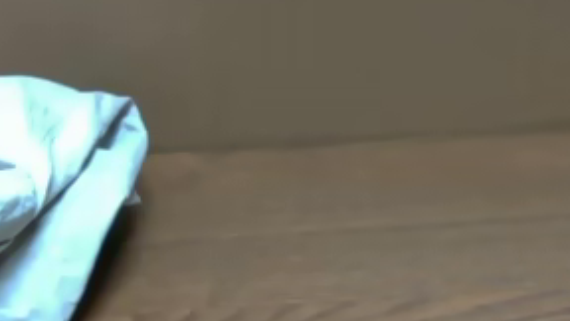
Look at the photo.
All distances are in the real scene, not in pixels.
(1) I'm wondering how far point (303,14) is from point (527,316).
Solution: around 31.7 centimeters
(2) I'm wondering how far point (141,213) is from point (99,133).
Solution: around 8.1 centimeters
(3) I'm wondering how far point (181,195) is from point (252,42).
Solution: around 15.0 centimeters
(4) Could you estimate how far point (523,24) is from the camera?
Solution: around 58.9 centimeters
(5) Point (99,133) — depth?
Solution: around 46.9 centimeters
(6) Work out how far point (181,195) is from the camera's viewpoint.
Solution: around 54.4 centimeters
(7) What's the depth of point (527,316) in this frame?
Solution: around 38.0 centimeters
